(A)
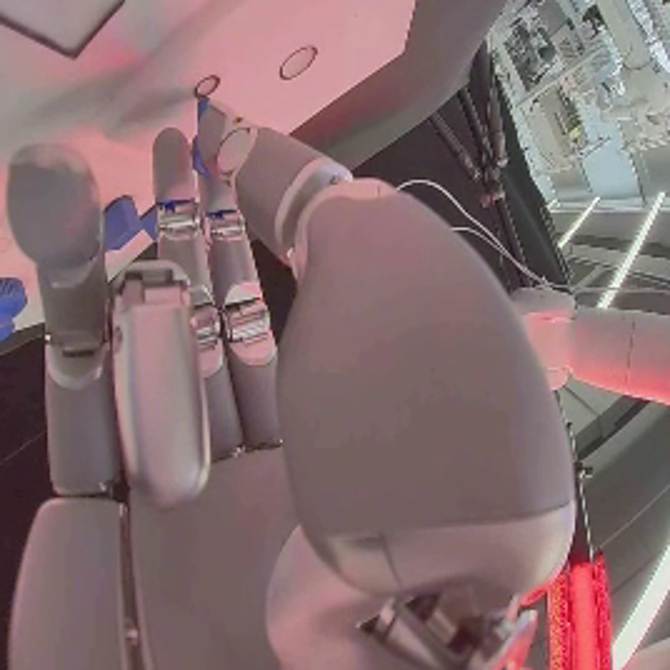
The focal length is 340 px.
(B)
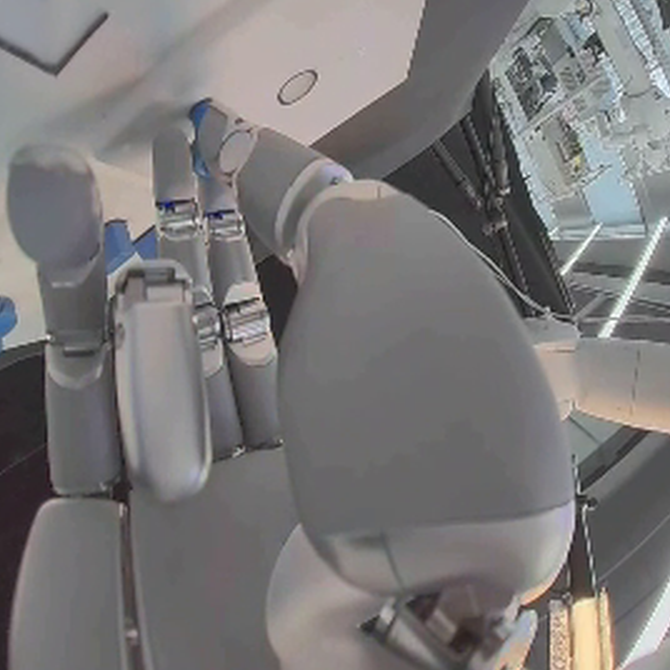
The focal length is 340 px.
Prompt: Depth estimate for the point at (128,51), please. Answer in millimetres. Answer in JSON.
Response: {"estimate_mm": 71}

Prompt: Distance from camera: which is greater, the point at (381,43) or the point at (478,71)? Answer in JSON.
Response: {"estimate": "point at (478,71)"}

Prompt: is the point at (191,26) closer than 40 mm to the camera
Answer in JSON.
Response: {"estimate": false}

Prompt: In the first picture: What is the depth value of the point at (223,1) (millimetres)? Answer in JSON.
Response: {"estimate_mm": 82}

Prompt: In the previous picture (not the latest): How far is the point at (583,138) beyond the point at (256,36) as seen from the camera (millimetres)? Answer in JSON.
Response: {"estimate_mm": 2802}

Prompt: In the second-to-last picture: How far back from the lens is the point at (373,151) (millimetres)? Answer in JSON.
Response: {"estimate_mm": 597}

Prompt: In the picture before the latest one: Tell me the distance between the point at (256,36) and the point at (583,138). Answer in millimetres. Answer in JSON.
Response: {"estimate_mm": 4240}

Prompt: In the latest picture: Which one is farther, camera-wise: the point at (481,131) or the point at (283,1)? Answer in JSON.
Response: {"estimate": "point at (481,131)"}

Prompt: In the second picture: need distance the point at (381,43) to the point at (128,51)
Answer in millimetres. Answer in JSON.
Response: {"estimate_mm": 141}

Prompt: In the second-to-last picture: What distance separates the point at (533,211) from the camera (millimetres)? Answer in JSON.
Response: {"estimate_mm": 1382}

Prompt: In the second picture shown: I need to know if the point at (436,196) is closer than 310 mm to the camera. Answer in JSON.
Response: {"estimate": false}

